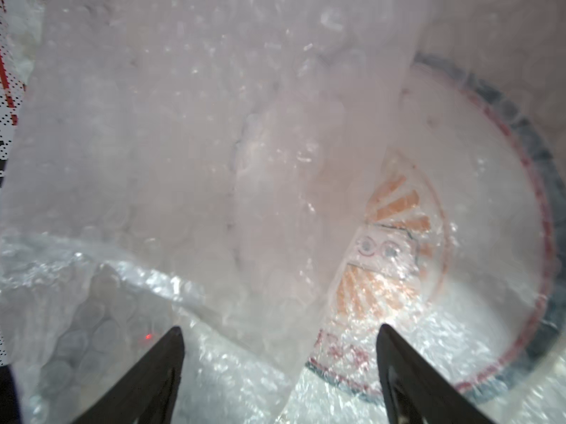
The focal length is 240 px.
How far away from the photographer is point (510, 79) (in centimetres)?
9.5

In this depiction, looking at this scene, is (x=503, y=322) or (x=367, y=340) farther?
(x=367, y=340)

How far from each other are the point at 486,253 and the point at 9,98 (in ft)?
2.414

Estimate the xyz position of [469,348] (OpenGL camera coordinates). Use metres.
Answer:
(0.092, -0.063, -0.122)

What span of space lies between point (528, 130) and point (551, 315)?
71 mm

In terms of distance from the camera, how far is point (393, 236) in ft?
0.436

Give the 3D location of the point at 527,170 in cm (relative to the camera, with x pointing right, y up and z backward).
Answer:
(9.7, 1.5, -9.8)

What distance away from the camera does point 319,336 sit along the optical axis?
0.175m

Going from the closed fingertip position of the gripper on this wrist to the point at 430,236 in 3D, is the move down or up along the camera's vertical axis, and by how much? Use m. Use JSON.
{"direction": "up", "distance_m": 0.038}

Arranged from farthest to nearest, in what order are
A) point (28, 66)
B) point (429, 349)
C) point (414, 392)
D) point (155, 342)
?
point (28, 66), point (155, 342), point (429, 349), point (414, 392)

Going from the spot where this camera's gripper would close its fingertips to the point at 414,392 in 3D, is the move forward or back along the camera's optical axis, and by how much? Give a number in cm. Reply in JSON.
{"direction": "back", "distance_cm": 2.0}

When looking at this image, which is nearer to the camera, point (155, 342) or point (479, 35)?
point (479, 35)

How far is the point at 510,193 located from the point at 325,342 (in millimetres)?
134

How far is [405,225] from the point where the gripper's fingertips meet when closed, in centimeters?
8.7

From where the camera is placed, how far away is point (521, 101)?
9.5cm

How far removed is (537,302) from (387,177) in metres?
0.078

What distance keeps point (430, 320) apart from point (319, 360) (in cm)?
8.6

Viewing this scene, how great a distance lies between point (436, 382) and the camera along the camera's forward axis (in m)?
0.071

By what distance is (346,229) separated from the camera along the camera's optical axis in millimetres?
149

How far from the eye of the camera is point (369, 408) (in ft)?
0.528

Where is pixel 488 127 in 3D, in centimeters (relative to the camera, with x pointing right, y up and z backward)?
(8.5, 3.3, -10.2)

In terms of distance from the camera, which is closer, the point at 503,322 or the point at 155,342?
the point at 503,322

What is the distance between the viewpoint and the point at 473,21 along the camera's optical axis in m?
0.098

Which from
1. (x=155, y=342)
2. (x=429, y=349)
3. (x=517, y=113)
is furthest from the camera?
(x=155, y=342)

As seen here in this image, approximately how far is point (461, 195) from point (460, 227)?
0.56 inches

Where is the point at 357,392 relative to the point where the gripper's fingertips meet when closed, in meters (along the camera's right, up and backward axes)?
(0.053, -0.065, -0.069)

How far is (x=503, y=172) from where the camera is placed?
0.102 m
